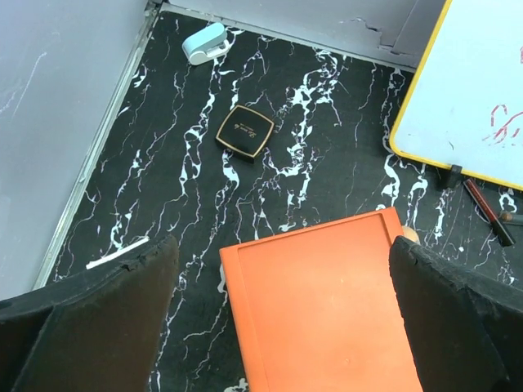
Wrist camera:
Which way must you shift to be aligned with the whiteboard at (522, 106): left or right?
Right, I think.
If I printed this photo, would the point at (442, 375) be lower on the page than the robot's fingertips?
Yes.
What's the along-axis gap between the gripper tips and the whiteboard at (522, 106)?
The whiteboard at (522, 106) is 27.0cm ahead.
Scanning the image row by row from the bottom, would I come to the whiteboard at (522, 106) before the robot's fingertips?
No.
